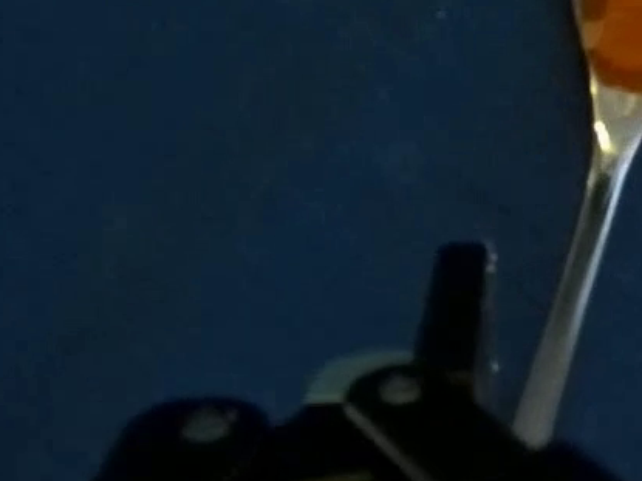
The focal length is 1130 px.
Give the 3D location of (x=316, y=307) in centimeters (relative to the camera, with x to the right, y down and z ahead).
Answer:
(0.0, 1.1, 19.8)

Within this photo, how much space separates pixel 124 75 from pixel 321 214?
39 mm

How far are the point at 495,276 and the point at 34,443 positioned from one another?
0.08 m

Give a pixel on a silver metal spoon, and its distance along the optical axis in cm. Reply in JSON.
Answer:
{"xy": [624, 126], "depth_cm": 18.5}

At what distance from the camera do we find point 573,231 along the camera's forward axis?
0.625ft

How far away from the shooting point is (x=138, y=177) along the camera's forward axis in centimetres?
19.8

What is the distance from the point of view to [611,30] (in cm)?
18.0

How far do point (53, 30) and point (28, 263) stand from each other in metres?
0.04

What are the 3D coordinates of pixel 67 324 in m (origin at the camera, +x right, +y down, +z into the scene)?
(-0.041, 0.013, 0.204)

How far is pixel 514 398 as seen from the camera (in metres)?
0.20

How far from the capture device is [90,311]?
0.20 meters

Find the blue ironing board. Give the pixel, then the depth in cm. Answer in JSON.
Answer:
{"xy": [99, 51], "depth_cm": 19.5}

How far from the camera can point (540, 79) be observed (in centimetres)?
18.7

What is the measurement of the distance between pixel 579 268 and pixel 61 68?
0.09 metres

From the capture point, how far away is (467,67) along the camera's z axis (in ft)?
0.62

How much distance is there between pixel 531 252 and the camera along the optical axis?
192mm
